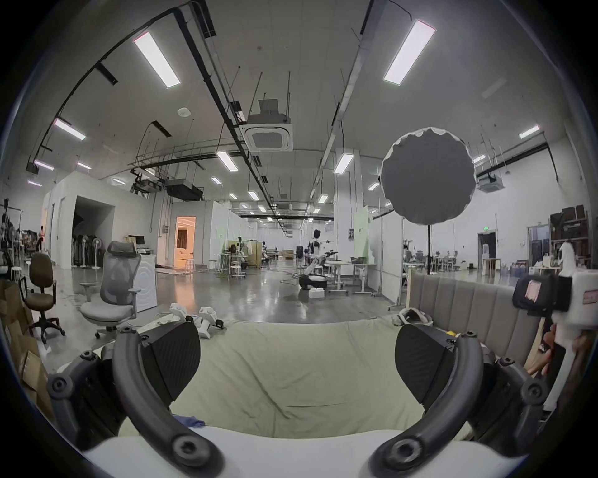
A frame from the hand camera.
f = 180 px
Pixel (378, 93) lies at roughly 11.1 feet from the camera.
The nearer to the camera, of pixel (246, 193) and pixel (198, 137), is pixel (198, 137).
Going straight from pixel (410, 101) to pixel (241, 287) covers 23.2 feet.
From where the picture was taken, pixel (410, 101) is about 10.9 feet away.
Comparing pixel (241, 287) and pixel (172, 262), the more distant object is pixel (172, 262).
